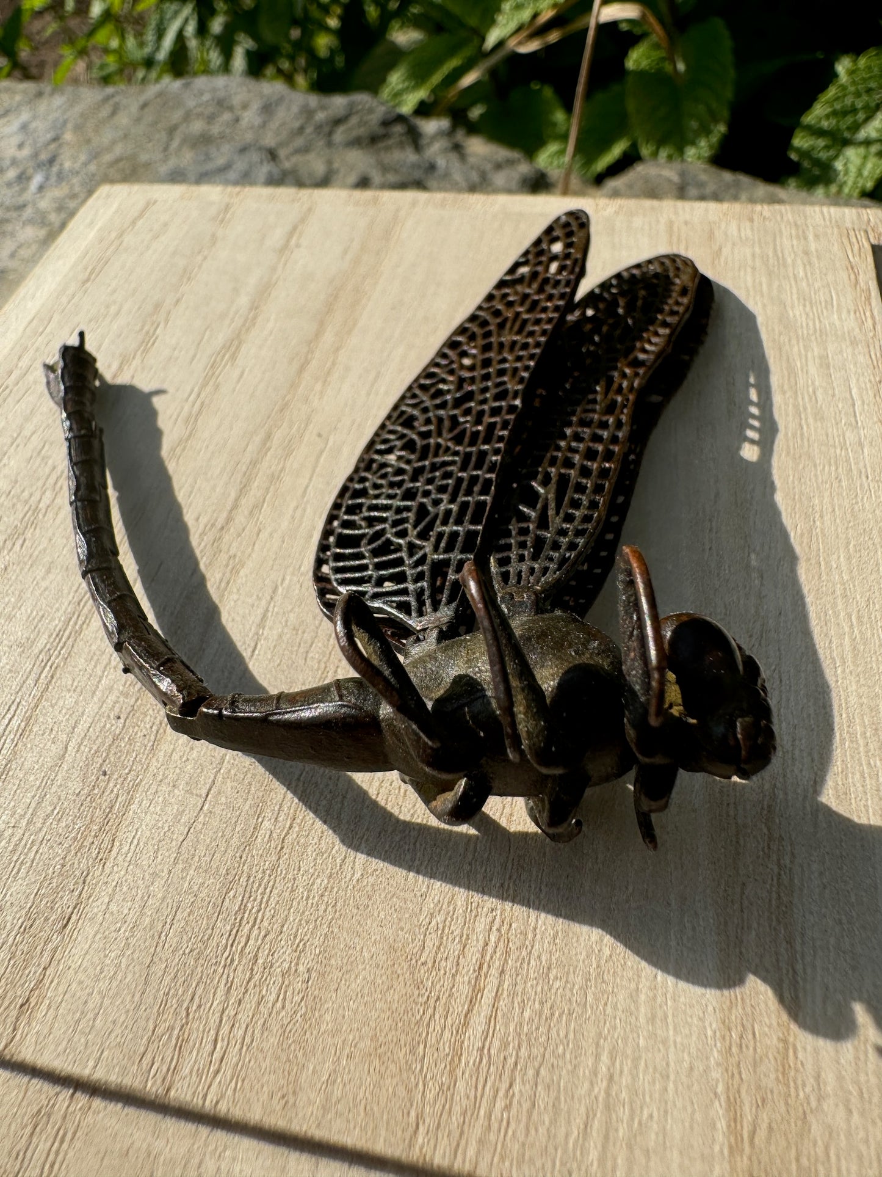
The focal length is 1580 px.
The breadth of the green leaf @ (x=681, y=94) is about 2.9 cm.
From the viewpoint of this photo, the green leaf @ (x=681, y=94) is 42.1 cm away.
